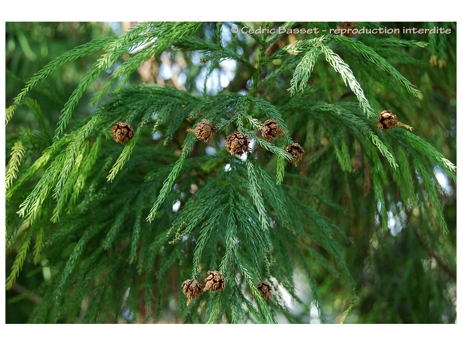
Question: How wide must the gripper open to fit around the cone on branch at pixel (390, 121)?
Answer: 1.8 centimetres.

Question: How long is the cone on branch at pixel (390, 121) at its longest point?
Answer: 3.2 centimetres.

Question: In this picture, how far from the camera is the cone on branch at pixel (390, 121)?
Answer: 43.3 centimetres.

